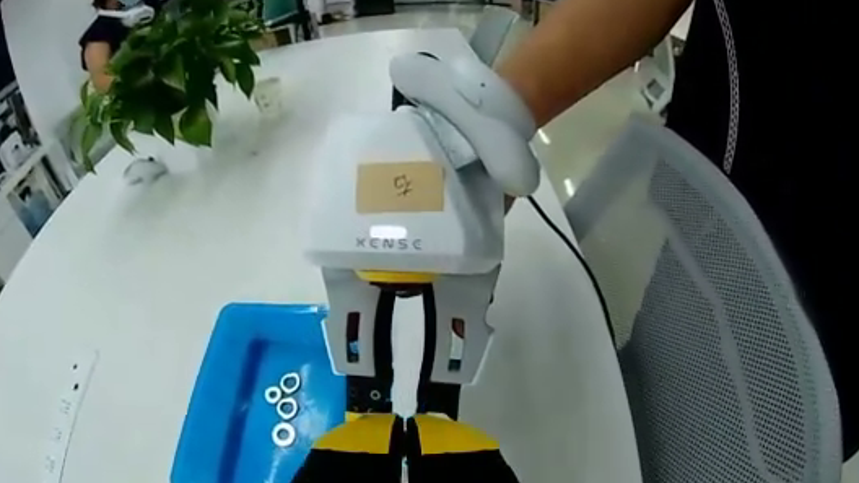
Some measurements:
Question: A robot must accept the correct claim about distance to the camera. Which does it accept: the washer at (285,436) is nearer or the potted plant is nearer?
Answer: the washer is nearer

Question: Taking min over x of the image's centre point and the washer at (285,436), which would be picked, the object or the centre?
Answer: the object

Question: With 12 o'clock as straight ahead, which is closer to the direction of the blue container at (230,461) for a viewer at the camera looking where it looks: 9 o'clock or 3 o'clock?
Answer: 9 o'clock

